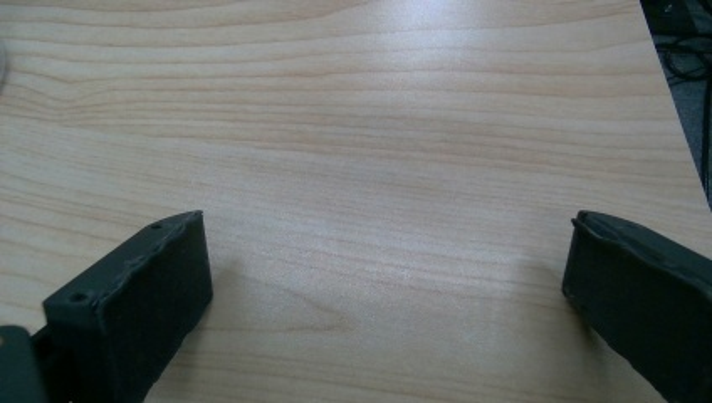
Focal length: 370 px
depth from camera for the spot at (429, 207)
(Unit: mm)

108 mm

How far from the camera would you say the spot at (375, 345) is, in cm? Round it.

9 cm

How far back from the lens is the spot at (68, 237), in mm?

104 mm

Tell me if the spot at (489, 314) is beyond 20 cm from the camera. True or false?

false

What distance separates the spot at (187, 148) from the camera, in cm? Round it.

12 cm

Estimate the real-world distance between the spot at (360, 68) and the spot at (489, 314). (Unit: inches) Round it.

4 in

